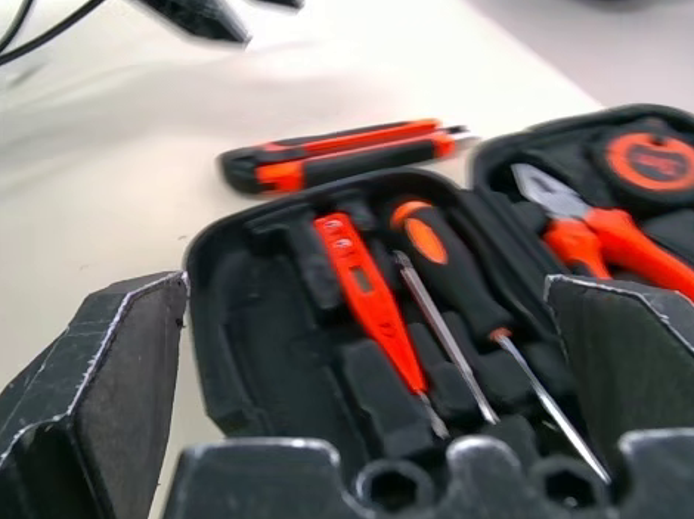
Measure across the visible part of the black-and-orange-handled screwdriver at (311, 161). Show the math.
Physical size ≈ 15.0 cm
Edge pixels: (225, 175), (469, 137)
Size in the image = √((469 − 225)² + (175 − 137)²) = 247 px
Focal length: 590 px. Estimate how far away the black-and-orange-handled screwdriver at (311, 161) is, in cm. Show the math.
Distance = focal length × physical size ÷ size in the image = 590 × 15.0 ÷ 247 = 35.8 cm
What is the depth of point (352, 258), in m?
0.271
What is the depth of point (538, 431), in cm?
21.6
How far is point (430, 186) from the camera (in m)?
0.303
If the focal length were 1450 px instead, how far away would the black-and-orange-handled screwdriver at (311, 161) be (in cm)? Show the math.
Distance = focal length × physical size ÷ size in the image = 1450 × 15.0 ÷ 247 = 88.1 cm
